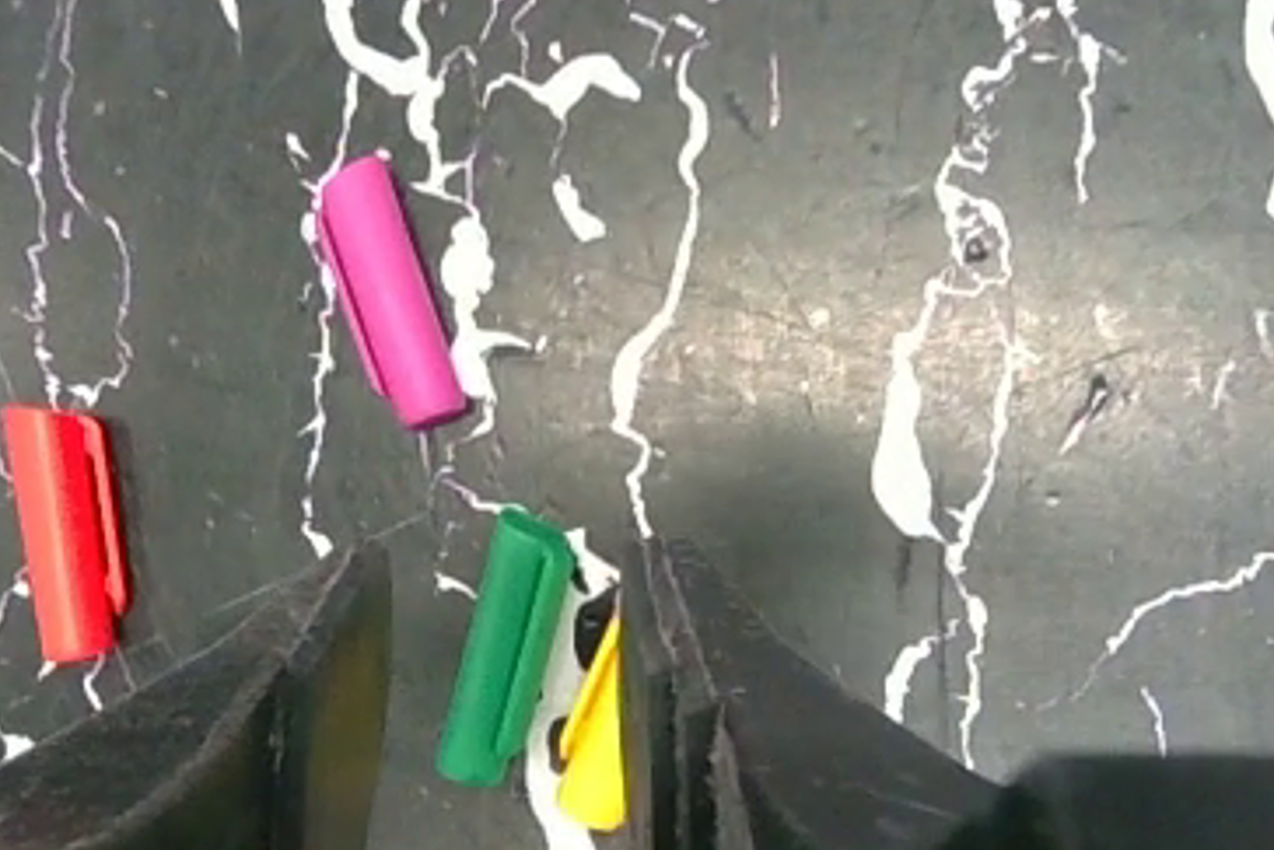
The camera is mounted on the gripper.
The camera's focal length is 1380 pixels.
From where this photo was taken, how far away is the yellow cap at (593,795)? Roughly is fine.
Looks like 21 cm.
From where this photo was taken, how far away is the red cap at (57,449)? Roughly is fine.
Looks like 22 cm.
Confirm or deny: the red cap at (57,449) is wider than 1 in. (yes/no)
No.
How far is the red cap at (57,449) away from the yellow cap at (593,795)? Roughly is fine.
That's roughly 10 cm.
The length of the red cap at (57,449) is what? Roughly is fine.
My estimate is 4 cm.
